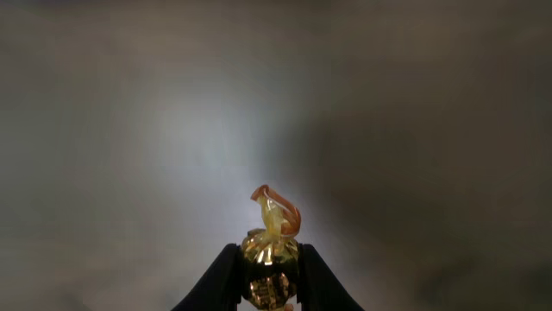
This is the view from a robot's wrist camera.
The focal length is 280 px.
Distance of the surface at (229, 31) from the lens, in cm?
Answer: About 24.3 cm
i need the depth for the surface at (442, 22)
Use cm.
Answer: About 23.5 cm
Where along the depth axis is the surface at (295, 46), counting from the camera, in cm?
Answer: About 24.1 cm
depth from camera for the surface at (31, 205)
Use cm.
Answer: About 26.1 cm
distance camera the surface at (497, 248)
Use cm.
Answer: About 24.2 cm
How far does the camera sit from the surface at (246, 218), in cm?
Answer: About 25.1 cm
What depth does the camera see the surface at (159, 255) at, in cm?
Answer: About 25.7 cm
